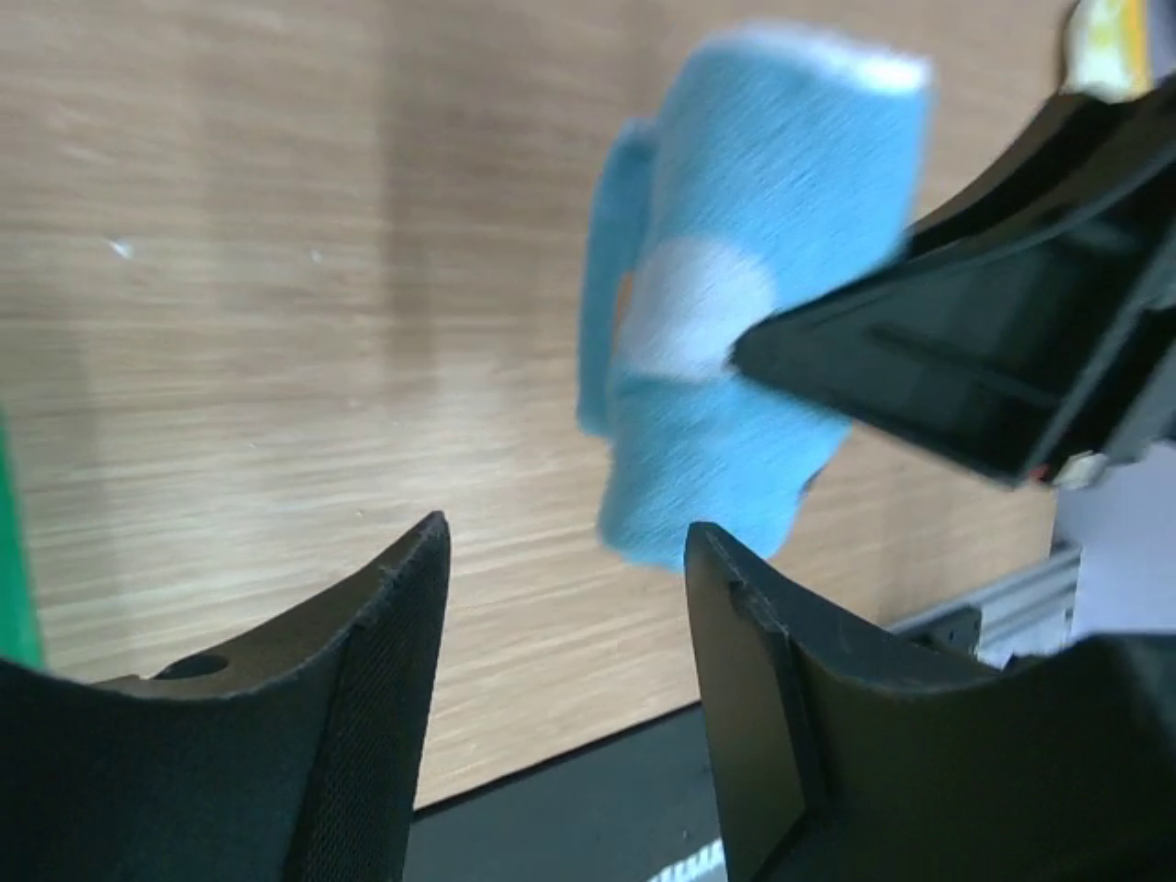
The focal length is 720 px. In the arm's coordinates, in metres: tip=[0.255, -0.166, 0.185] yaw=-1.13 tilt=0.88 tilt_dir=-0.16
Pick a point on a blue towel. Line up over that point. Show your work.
Blue towel: at (765, 192)
Going straight down, the gripper lands at: (324, 417)
Offset right in the picture ≈ 0.054 m
Offset up in the picture ≈ 0.073 m
Picture right, in the arm's axes = (cos(yaw), sin(yaw)) = (cos(-1.13), sin(-1.13)) = (0.427, -0.904)
Picture up, in the arm's axes = (-sin(yaw), cos(yaw)) = (0.904, 0.427)
Move = offset right × picture right + offset up × picture up = 0.054 × (0.427, -0.904) + 0.073 × (0.904, 0.427) = (0.089, -0.018) m
Target = tip + move = (0.255, -0.166) + (0.089, -0.018) = (0.344, -0.184) m
Distance to move = √(0.089² + (-0.018)²) = 0.091 m
Lined up to begin with (within 0.02 m)? 0.091 ≥ 0.02, so no
